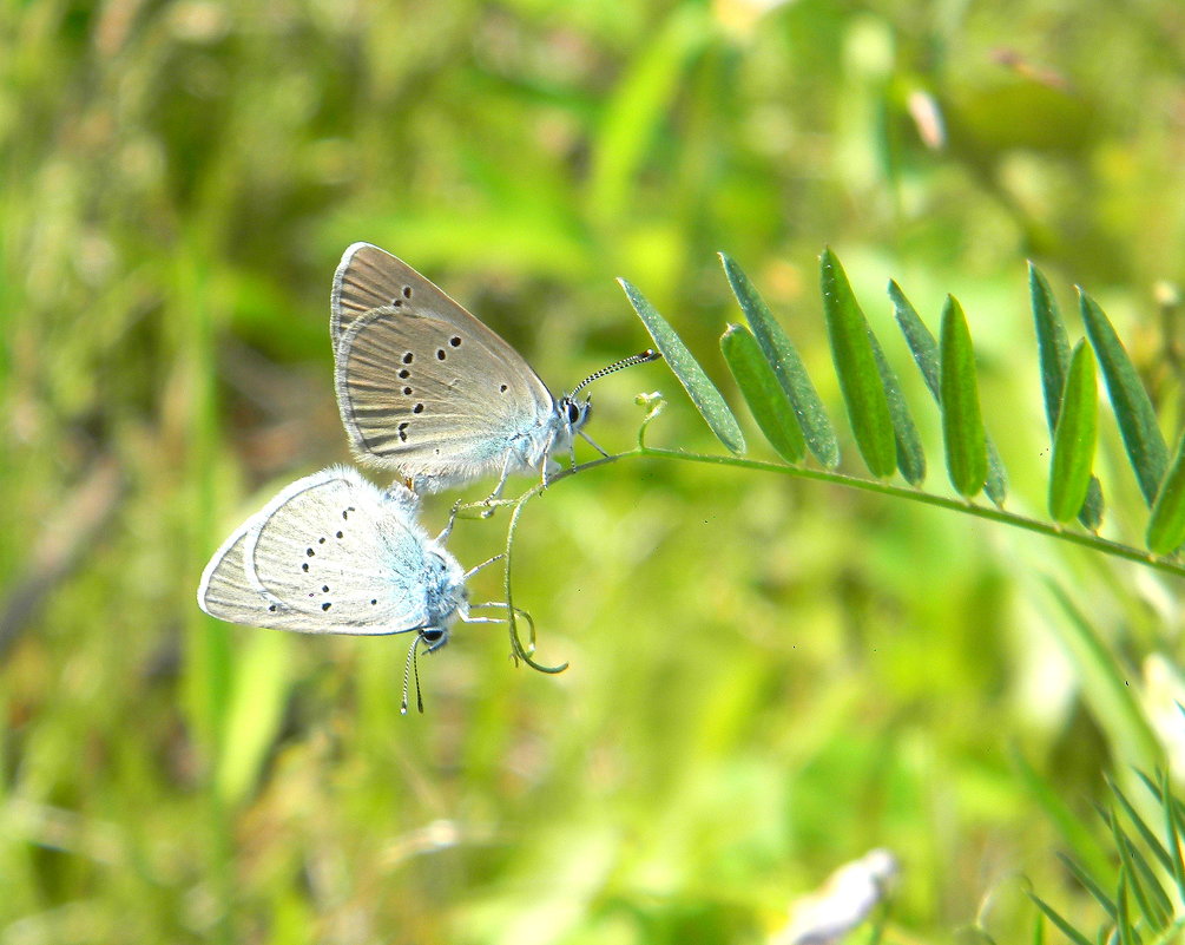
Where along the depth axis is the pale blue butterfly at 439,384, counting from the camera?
around 13 centimeters
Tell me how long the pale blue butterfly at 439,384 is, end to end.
around 2 centimeters
